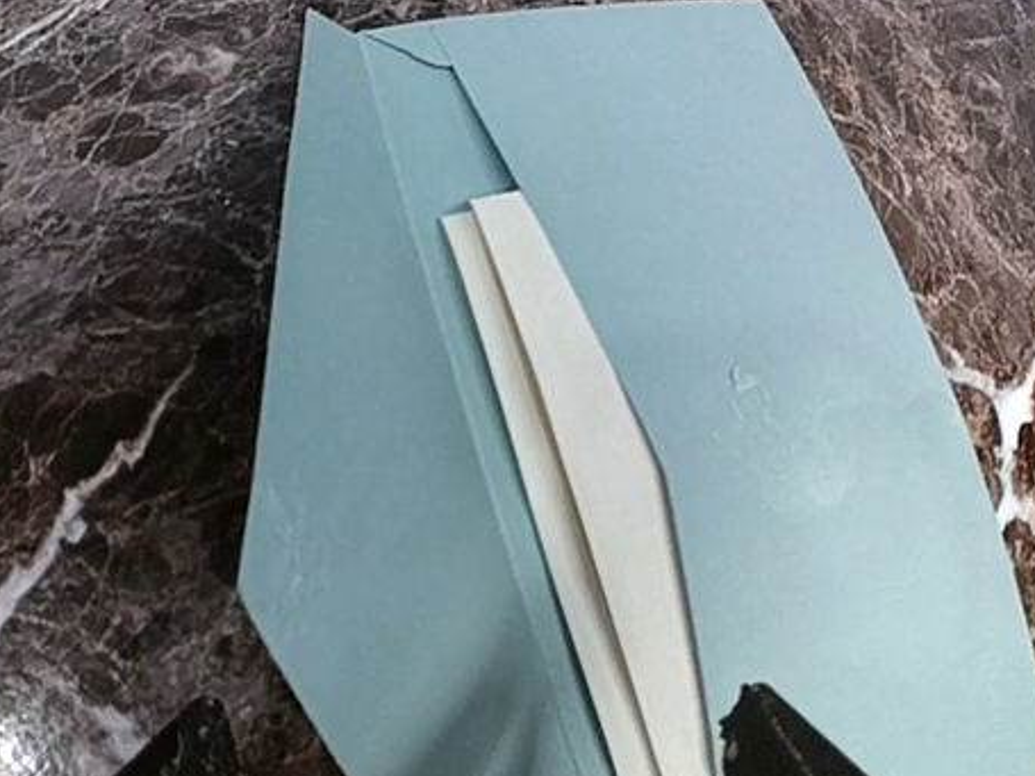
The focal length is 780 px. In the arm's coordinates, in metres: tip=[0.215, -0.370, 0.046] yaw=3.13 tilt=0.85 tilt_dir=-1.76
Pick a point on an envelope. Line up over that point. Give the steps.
Envelope: pixel (669, 146)
Where the gripper would land: (450, 719)
Offset right in the picture ≈ 0.051 m
Offset up in the picture ≈ 0.119 m
Picture right, in the arm's axes = (cos(yaw), sin(yaw)) = (cos(3.13), sin(3.13)) = (-1.000, 0.012)
Picture up, in the arm's axes = (-sin(yaw), cos(yaw)) = (-0.012, -1.000)
Move = offset right × picture right + offset up × picture up = 0.051 × (-1.000, 0.012) + 0.119 × (-0.012, -1.000) = (-0.052, -0.118) m
New position = tip + move = (0.215, -0.370) + (-0.052, -0.118) = (0.163, -0.488) m
Distance to move = √((-0.052)² + (-0.118)²) = 0.129 m
Lined up before moving (within 0.02 m)? 0.129 ≥ 0.02, so no
